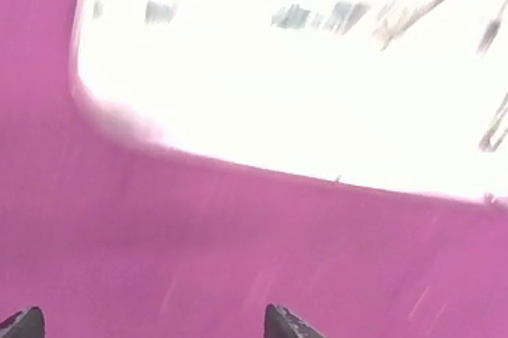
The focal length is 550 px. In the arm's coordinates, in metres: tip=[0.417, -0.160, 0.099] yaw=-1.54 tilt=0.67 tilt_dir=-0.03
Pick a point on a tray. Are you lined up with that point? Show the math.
Tray: pixel (316, 38)
Spot straight below the gripper: (154, 247)
Offset right in the picture ≈ 0.066 m
Offset up in the picture ≈ 0.086 m
Picture right, in the arm's axes = (cos(yaw), sin(yaw)) = (cos(-1.54), sin(-1.54)) = (0.031, -1.000)
Picture up, in the arm's axes = (-sin(yaw), cos(yaw)) = (1.000, 0.031)
Move = offset right × picture right + offset up × picture up = 0.066 × (0.031, -1.000) + 0.086 × (1.000, 0.031) = (0.088, -0.063) m
Target = tip + move = (0.417, -0.160) + (0.088, -0.063) = (0.505, -0.223) m
Distance to move = √(0.088² + (-0.063)²) = 0.108 m
Lined up (within 0.02 m)? 0.108 ≥ 0.02, so no
